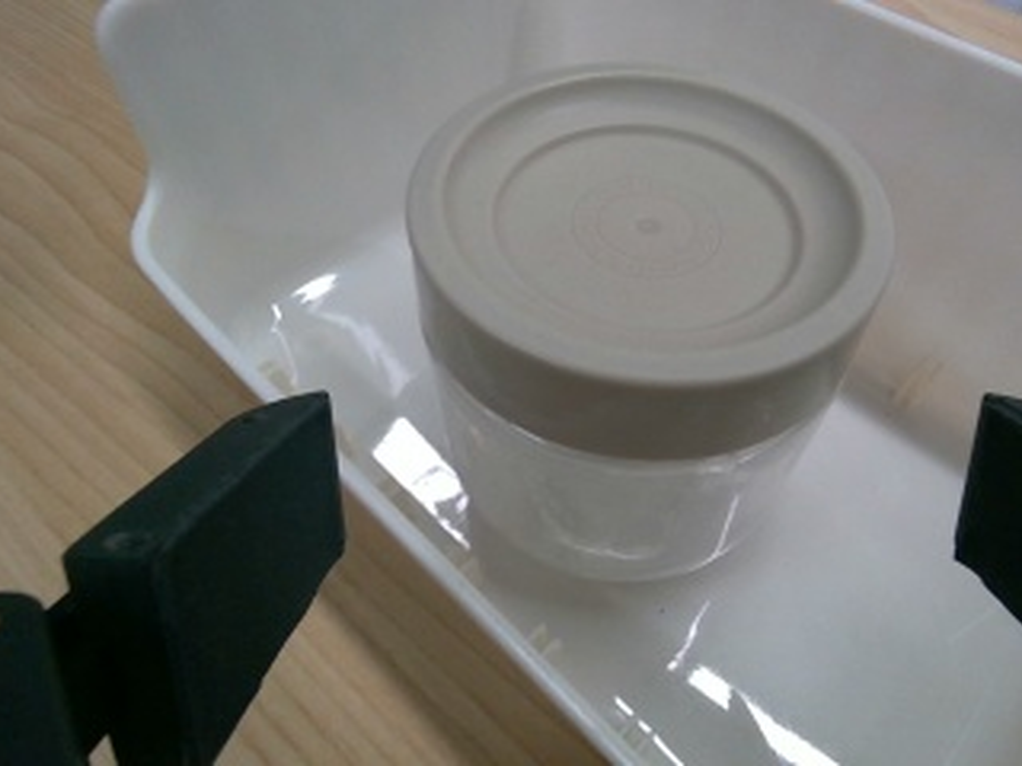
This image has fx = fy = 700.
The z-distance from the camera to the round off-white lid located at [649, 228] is 11.7 centimeters.
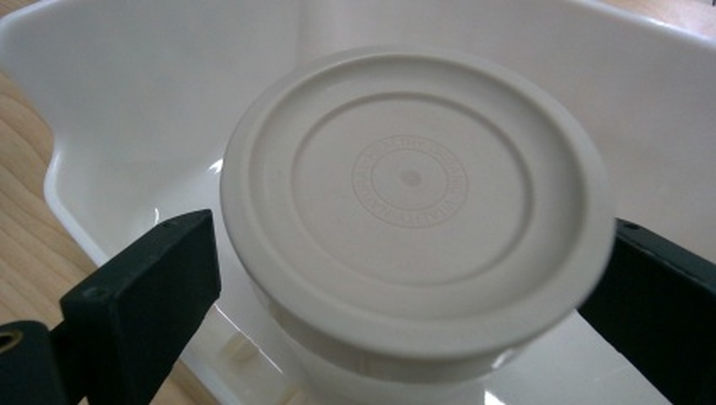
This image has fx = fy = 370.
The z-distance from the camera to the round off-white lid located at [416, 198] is 7.8 centimeters.
